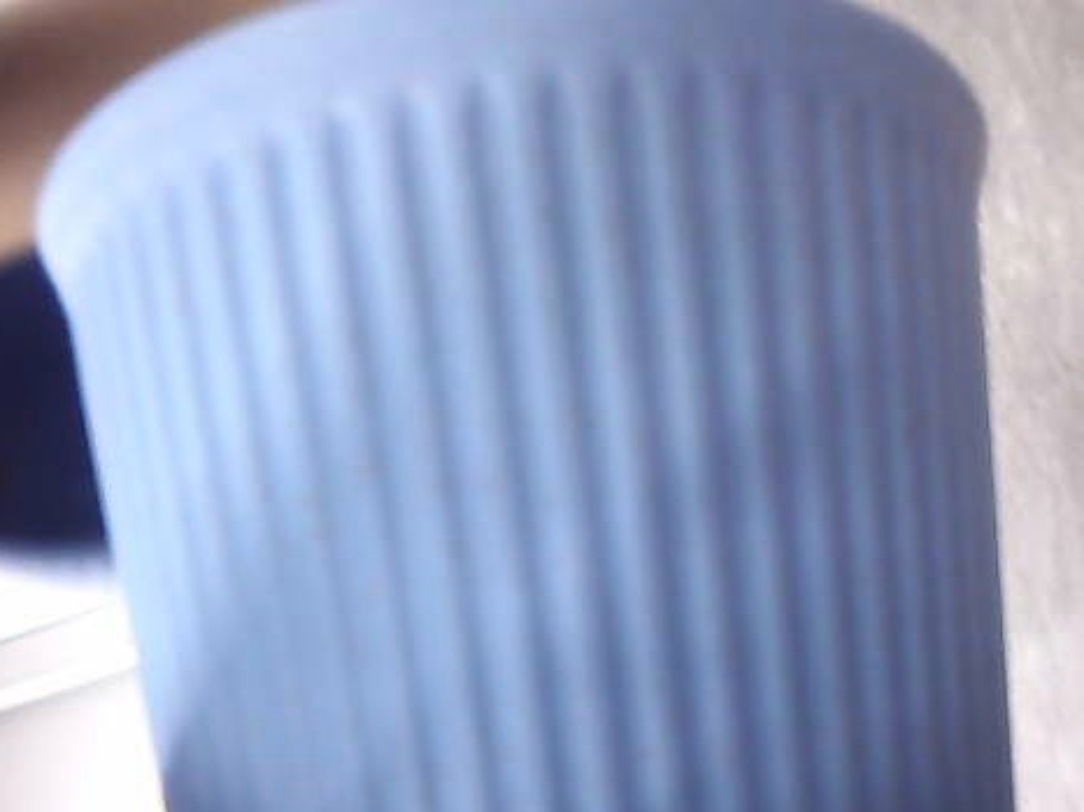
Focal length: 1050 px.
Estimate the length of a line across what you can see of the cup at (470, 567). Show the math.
Actual size: about 6.1 cm
Opposite edges: (124, 583), (993, 543)
Apparent size = sqrt((993 - 124)^2 + (583 - 543)^2) = 870 px
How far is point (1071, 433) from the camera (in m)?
0.31
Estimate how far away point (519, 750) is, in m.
0.06
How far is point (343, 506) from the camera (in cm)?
6.2
